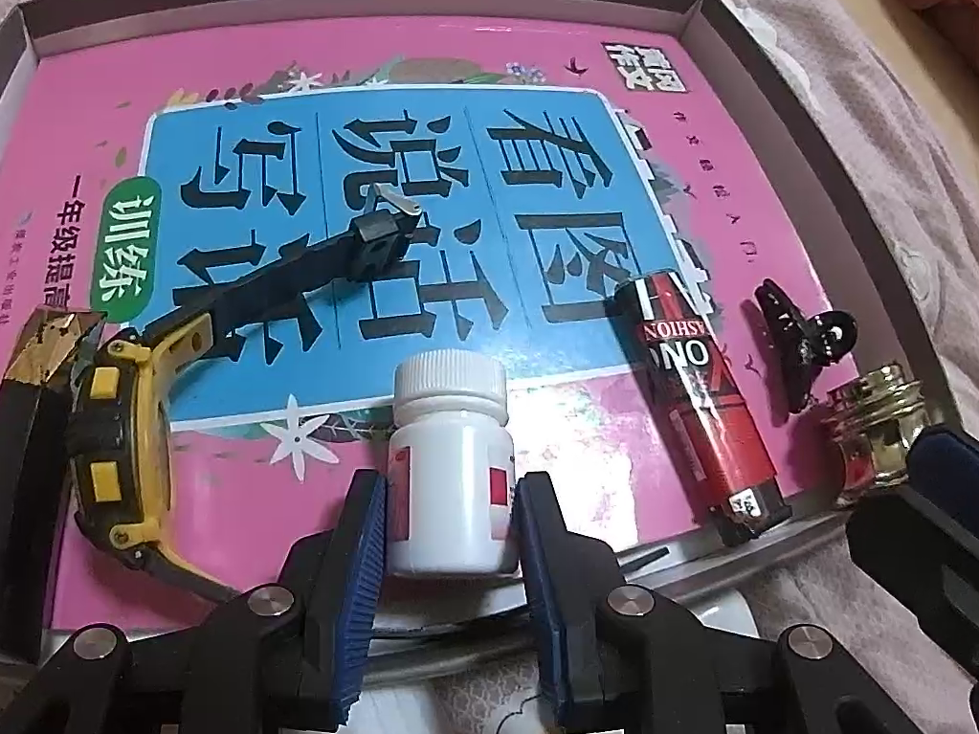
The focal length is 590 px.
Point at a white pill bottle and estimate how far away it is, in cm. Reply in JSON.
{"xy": [452, 474], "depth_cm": 11.3}
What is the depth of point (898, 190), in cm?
24.6
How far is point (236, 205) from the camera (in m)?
0.163
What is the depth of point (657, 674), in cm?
6.3
